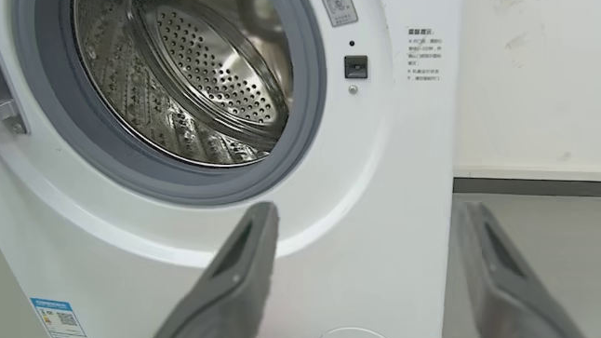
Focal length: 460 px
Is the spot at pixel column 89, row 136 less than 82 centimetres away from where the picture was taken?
Yes

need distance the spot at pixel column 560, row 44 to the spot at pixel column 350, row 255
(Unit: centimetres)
My estimate is 69.8 centimetres.

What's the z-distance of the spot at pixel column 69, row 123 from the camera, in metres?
The camera is 0.577 metres from the spot at pixel column 69, row 123.

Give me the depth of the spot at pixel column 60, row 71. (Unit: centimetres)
About 57.5 centimetres from the camera.

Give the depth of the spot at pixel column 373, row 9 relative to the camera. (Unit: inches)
Close to 16.4 inches.

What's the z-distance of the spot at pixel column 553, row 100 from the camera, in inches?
It's roughly 37.6 inches from the lens.

